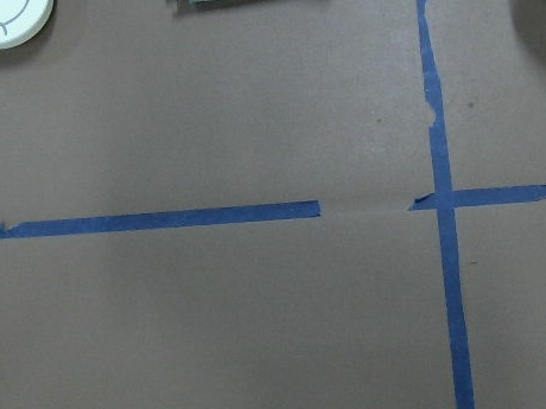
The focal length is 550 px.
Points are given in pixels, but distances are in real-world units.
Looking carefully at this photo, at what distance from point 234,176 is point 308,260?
0.07 metres

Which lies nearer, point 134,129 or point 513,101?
point 513,101

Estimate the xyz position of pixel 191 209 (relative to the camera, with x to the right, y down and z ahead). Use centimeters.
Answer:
(-4.8, 0.3, 33.3)

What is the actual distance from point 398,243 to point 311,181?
63mm

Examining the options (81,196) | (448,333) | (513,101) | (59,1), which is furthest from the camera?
(59,1)

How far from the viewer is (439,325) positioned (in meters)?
0.29

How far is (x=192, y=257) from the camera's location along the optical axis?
32.5 centimetres

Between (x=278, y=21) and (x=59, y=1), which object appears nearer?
(x=278, y=21)

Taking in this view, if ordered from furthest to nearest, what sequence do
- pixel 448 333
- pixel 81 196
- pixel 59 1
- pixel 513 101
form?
pixel 59 1 → pixel 81 196 → pixel 513 101 → pixel 448 333

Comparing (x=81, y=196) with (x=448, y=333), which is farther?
(x=81, y=196)

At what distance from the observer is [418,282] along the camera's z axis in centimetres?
30.1

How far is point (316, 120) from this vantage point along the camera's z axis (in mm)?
335

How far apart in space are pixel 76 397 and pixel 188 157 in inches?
6.03

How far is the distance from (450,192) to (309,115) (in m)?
0.10

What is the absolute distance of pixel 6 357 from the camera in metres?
0.33

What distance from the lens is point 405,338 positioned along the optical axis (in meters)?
0.29

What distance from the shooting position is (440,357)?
0.29 m

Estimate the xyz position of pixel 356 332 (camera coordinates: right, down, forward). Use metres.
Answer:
(0.046, 0.071, 0.300)

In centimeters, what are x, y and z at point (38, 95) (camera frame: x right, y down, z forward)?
(-15.1, -7.0, 36.7)

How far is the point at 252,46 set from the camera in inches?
13.95

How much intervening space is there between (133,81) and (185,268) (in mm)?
127

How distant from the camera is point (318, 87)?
34.0 centimetres

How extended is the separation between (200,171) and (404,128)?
12.6 centimetres
